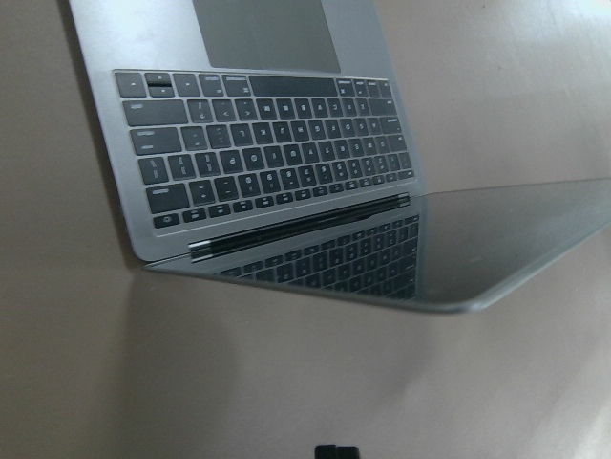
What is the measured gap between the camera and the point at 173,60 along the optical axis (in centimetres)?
30.0

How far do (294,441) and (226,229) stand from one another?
0.517 feet

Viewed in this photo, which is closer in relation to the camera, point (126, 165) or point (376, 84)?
point (126, 165)

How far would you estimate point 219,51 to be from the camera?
0.325 meters

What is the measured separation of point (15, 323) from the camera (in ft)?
0.739

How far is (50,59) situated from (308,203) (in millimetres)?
195

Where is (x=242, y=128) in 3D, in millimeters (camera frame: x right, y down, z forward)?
(-47, -76, 325)

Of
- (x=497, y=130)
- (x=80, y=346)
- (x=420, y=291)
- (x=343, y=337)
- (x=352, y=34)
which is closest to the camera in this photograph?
(x=420, y=291)

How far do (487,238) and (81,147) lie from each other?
22.7 cm

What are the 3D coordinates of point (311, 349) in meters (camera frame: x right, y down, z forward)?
(0.004, 0.090, 0.339)

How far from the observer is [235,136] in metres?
0.320

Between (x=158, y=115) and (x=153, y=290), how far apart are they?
0.112 meters

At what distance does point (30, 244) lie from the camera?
235 mm

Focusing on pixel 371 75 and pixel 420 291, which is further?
pixel 371 75

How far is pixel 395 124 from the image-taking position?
0.444m

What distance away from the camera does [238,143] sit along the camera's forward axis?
1.051ft

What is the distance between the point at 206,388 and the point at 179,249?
0.296ft

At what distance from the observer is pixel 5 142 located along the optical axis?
0.237 m

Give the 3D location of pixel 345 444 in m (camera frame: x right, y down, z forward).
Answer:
(0.030, 0.163, 0.342)

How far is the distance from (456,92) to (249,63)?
1.038 ft

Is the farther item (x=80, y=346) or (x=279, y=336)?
(x=279, y=336)

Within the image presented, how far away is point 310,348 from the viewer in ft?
1.111

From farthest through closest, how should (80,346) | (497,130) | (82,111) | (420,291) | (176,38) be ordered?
(497,130)
(176,38)
(82,111)
(80,346)
(420,291)
